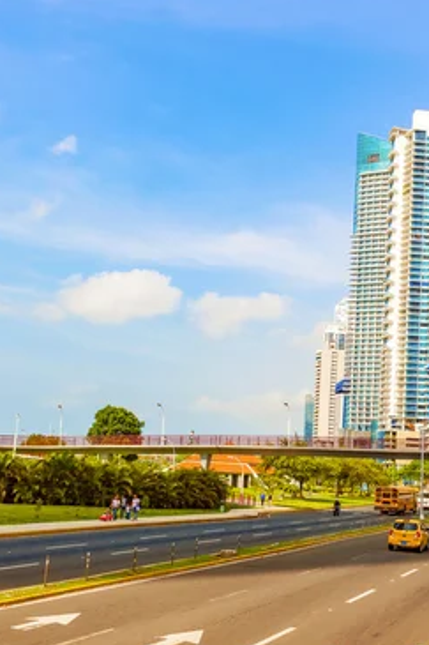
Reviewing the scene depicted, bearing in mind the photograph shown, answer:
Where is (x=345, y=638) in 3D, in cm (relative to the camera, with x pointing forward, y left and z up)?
(1944, -299, -727)

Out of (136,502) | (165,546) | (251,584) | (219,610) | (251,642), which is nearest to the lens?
(251,642)

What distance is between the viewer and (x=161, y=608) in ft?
74.8

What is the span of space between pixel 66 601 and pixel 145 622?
375 centimetres

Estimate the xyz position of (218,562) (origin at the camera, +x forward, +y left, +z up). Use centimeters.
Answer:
(3480, -15, -979)

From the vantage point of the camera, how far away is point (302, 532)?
57.7 m

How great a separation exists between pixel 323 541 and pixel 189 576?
20511 mm

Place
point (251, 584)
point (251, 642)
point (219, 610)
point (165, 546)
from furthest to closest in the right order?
point (165, 546) > point (251, 584) > point (219, 610) > point (251, 642)

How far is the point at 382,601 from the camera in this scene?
2576cm

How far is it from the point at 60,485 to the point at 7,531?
29.8 metres

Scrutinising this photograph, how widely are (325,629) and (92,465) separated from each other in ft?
195

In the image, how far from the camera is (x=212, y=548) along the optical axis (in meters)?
42.7

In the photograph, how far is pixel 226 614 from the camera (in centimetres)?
2232

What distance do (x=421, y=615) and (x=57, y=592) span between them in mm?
10187

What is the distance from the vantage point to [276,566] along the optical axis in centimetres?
3469

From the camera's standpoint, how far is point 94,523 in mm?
57318

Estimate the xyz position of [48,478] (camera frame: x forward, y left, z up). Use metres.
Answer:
(74.50, 14.18, -13.43)

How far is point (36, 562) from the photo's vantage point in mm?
32804

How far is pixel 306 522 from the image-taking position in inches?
2831

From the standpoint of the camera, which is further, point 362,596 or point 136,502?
point 136,502

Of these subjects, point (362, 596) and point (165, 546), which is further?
point (165, 546)

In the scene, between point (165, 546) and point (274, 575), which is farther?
point (165, 546)

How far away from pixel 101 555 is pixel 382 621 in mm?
17361
